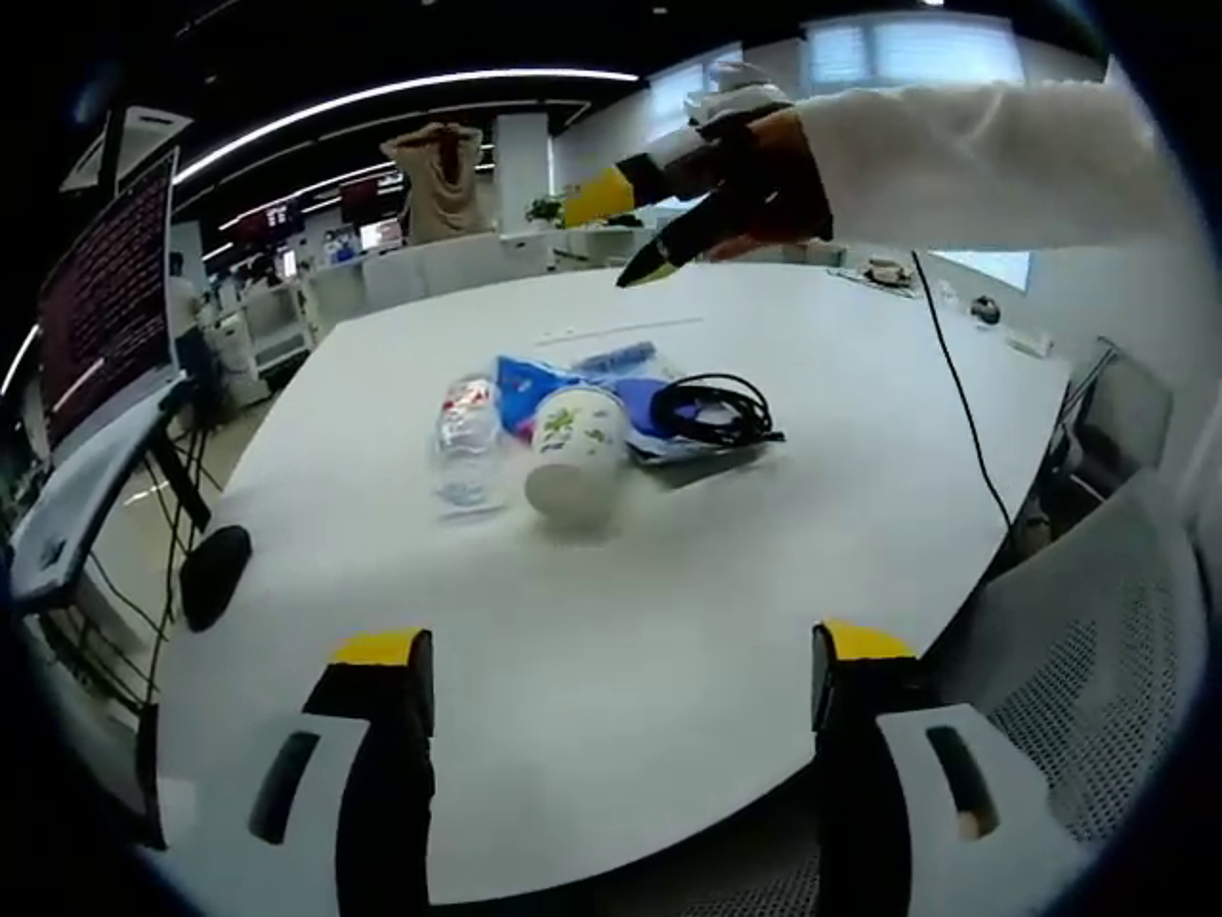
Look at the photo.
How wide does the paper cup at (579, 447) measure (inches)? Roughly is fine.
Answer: 2 in or so.
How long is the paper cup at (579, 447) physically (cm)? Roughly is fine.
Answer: 10 cm or so.
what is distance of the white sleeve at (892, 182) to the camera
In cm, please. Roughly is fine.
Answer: About 14 cm from the camera.
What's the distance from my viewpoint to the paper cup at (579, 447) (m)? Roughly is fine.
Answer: Approximately 0.25 m.
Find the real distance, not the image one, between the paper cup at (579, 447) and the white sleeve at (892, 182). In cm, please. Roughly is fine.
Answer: They're about 25 cm apart.
